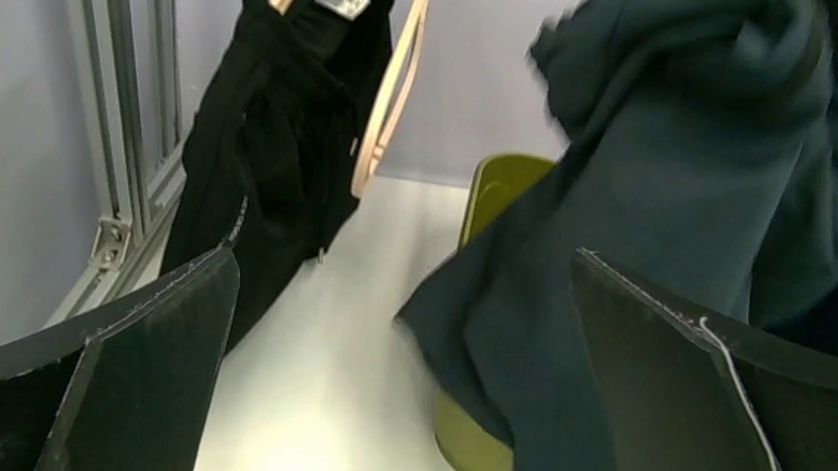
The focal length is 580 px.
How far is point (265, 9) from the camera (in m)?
0.350
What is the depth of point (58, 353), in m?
0.079
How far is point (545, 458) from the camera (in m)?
0.400
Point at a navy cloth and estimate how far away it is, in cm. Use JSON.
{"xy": [720, 171], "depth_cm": 30.8}
